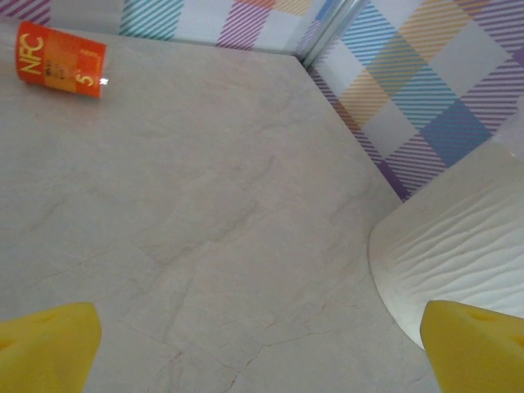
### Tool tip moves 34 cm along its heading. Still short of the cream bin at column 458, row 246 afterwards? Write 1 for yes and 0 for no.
0

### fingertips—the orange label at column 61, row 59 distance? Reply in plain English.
The gap from the gripper tips to the orange label at column 61, row 59 is around 34.5 cm.

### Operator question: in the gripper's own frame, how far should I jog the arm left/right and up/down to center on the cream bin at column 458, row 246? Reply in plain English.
To center the cream bin at column 458, row 246 on the tool axis, the gripper moves 21.4 cm right and 12.3 cm down.

